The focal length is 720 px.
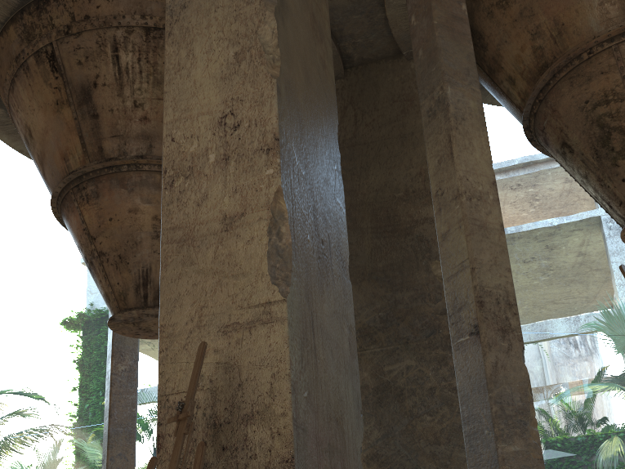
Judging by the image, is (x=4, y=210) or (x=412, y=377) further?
(x=4, y=210)

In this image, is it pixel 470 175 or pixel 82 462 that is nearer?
pixel 470 175

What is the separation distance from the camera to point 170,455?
2962mm

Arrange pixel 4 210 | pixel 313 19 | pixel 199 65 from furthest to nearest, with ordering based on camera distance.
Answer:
pixel 4 210 → pixel 313 19 → pixel 199 65

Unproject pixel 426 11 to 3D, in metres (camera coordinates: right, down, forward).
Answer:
(0.83, -1.60, 5.38)

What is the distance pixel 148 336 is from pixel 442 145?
12.5ft

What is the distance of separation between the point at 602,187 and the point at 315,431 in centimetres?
380

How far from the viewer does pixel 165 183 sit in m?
3.59

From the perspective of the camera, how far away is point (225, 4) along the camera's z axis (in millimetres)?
3961

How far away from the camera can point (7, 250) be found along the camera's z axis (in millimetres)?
23207

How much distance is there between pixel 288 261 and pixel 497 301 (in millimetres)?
1649

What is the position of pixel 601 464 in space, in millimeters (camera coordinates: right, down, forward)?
(15803, 12506, 37595)

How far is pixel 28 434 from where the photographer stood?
3495 cm

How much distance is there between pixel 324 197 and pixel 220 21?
106 cm

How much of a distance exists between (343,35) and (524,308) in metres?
41.5

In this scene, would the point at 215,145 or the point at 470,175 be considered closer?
the point at 215,145

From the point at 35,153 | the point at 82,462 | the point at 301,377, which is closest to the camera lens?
the point at 301,377

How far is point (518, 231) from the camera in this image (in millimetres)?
43546

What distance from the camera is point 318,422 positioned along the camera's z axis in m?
3.14

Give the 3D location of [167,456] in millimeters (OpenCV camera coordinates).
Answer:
(-611, 933, 2965)

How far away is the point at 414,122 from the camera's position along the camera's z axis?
7.49 meters

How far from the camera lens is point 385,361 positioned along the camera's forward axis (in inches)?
256

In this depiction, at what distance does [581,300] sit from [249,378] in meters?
47.7
